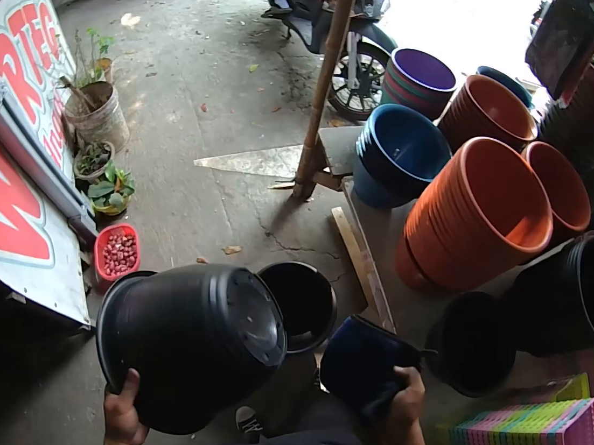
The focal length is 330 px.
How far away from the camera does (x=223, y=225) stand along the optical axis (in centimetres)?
158.5

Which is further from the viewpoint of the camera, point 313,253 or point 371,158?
point 313,253

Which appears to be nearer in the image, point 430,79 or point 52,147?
point 430,79

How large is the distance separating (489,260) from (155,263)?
1.333m

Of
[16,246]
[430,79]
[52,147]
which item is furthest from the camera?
[52,147]

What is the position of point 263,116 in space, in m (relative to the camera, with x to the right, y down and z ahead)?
(-0.192, -0.638, 1.928)

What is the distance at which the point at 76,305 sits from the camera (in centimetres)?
106.9

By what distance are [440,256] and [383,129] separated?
46.5 cm

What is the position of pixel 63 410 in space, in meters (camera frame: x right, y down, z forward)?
(-1.025, 0.816, 1.014)

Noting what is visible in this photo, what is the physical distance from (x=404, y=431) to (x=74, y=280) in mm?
1303

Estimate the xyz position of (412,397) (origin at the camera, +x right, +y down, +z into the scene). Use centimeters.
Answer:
(15.6, 22.7, 37.6)

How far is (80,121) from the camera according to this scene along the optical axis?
139.9 centimetres

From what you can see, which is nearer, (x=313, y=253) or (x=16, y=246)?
(x=16, y=246)

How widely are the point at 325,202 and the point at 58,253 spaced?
4.053 feet

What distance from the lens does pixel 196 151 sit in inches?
68.96

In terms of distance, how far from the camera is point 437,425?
796 millimetres

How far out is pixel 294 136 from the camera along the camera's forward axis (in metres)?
1.833

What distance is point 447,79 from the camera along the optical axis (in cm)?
103.7

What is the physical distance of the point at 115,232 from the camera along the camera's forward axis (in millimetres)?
1438

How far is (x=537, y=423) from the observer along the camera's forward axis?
483 millimetres

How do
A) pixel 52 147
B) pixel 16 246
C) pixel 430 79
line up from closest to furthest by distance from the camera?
1. pixel 16 246
2. pixel 430 79
3. pixel 52 147

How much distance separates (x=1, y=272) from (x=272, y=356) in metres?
0.784

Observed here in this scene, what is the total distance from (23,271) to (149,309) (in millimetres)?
706
